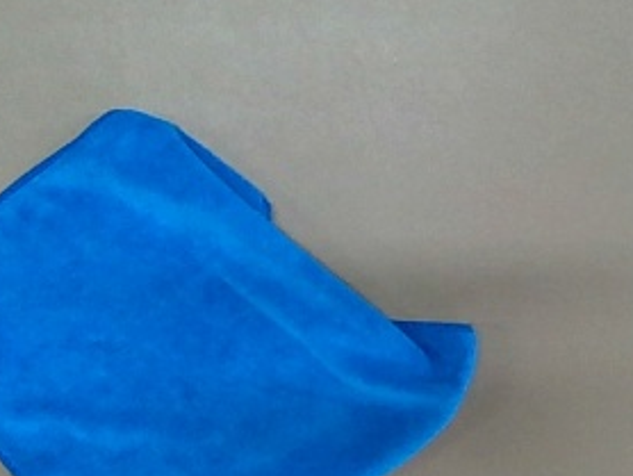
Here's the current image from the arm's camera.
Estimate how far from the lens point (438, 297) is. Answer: 54.9 cm
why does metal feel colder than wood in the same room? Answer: metal conducts heat away from your hand faster than wood does.
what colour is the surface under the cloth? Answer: greyish brown
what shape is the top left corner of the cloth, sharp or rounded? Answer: rounded and blunt
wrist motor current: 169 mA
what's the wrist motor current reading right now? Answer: the wrist motor current is 169 mA.
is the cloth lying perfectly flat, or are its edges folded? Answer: it's not perfectly flat, some of its edges are folded over.
